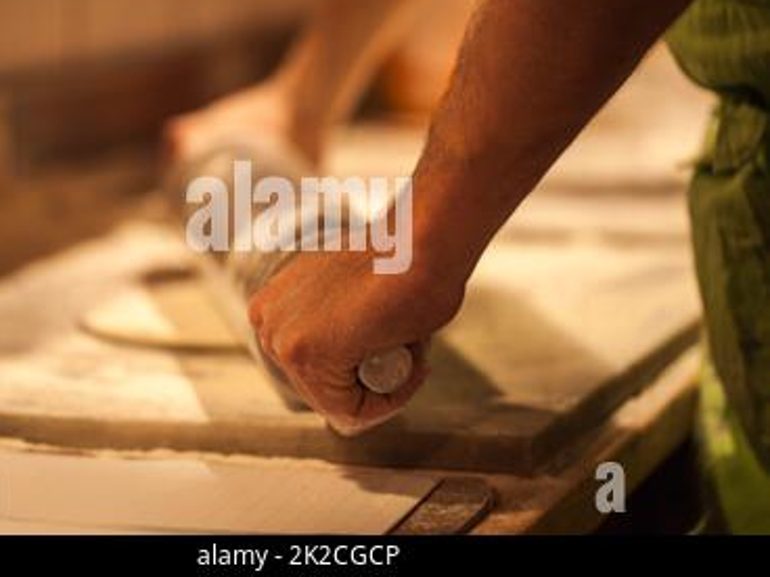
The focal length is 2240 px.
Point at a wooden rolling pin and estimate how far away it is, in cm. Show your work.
Position in the image: (266, 264)
Edge pixels: (201, 153), (375, 391)
Span in the image = sqrt((375 - 201)^2 + (391 - 153)^2) = 295 px
Physical span: about 19.1 cm
Depth = focal length * physical span / span in the image = 2240 * 19.1 / 295 = 145.0 cm
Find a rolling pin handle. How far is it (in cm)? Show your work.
Position in the image: (388, 371)
Edge pixels: (360, 381), (413, 356)
Span in the image = sqrt((413 - 360)^2 + (381 - 356)^2) = 59 px
Physical span: about 3.1 cm
Depth = focal length * physical span / span in the image = 2240 * 3.1 / 59 = 117.7 cm
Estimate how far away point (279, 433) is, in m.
1.302
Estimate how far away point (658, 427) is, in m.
1.415
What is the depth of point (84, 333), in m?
1.531
